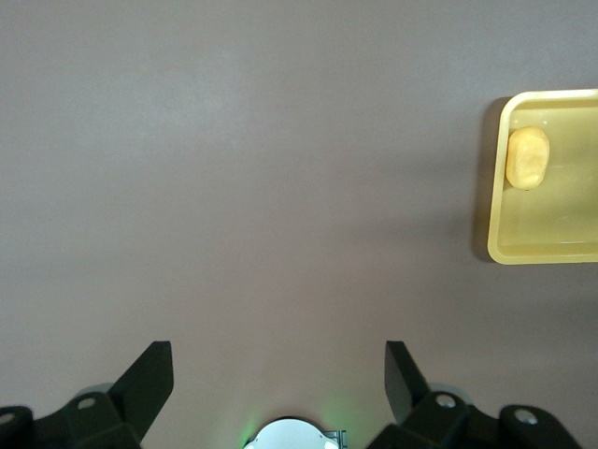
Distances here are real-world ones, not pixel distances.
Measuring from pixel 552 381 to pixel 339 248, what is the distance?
46.0cm

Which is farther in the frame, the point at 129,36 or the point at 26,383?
the point at 26,383

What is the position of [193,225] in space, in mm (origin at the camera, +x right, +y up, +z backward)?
(-179, 4, -601)

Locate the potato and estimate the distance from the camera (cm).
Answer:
(527, 156), 51.7 cm

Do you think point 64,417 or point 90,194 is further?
point 90,194

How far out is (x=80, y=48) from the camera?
1.763ft

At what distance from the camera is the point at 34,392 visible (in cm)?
69.6

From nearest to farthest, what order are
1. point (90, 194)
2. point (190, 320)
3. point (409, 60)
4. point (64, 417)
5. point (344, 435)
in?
1. point (64, 417)
2. point (409, 60)
3. point (90, 194)
4. point (190, 320)
5. point (344, 435)

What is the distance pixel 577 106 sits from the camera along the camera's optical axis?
530 millimetres

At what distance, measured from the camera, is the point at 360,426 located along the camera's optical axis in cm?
68.6

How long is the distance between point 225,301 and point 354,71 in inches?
16.87

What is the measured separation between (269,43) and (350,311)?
44.8cm

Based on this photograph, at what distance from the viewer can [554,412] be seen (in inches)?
26.11

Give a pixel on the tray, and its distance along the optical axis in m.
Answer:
(495,186), 0.554 m

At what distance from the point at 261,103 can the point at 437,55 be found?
268 mm

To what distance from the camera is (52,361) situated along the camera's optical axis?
0.677 m

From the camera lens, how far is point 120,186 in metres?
0.588

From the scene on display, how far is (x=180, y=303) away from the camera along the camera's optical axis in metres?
0.636

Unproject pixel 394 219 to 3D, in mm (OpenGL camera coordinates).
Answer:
(150, 15, -586)
